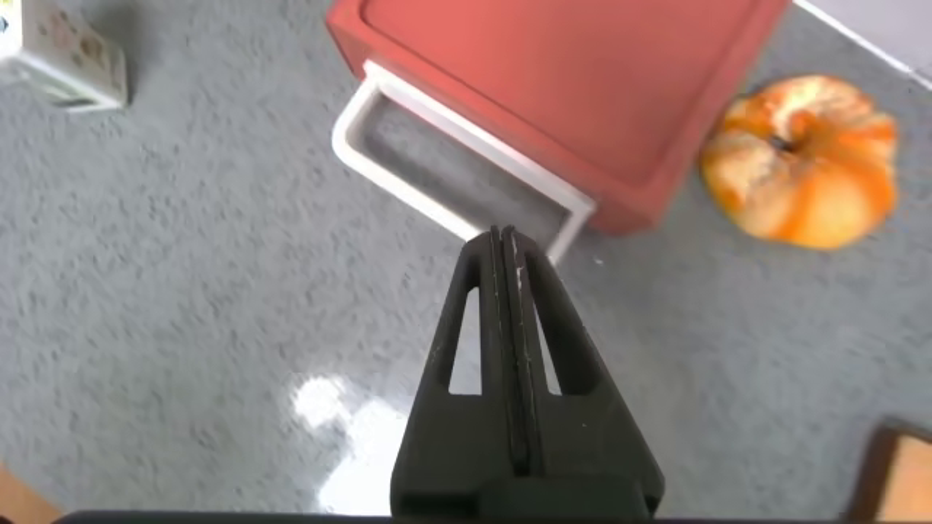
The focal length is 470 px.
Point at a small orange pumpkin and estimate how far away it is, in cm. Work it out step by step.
Location: (801, 139)
Edges: (797, 76), (797, 245)
Span in the image = 245 - 76 = 169 px
Actual span: about 10.8 cm
Distance = focal length * actual span / span in the image = 470 * 10.8 / 169 = 30.0 cm
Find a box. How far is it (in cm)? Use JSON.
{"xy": [584, 73], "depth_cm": 23.8}
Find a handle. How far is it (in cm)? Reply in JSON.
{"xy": [436, 146], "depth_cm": 31.4}
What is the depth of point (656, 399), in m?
0.302
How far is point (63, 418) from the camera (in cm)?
30.7
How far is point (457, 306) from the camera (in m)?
0.107
